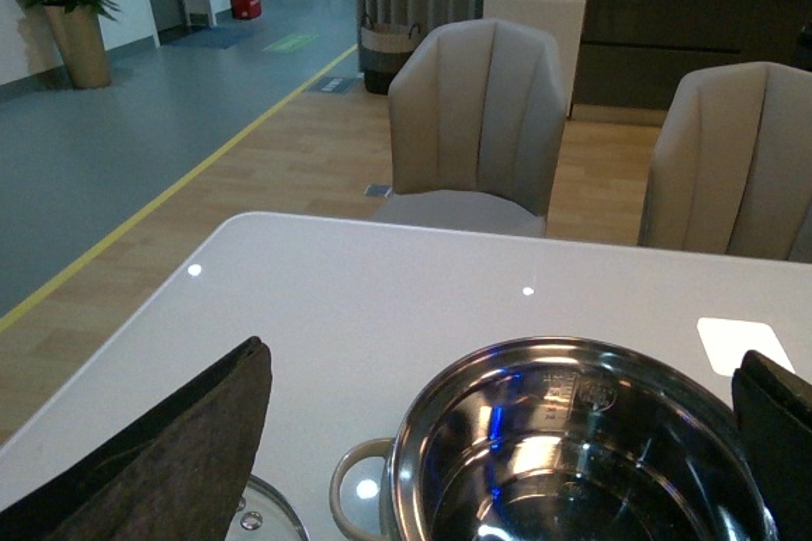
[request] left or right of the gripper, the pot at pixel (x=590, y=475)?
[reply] The answer is right.
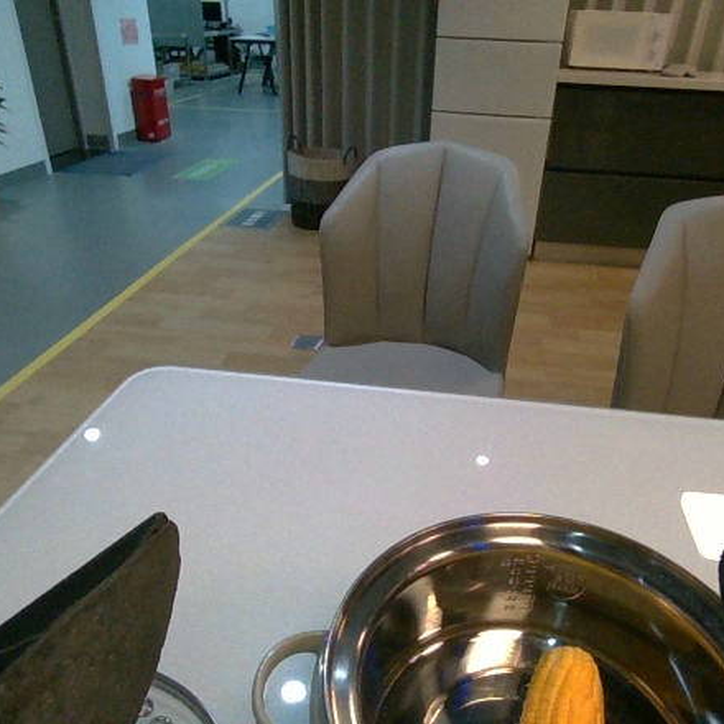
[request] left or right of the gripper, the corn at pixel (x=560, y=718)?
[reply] The answer is right.
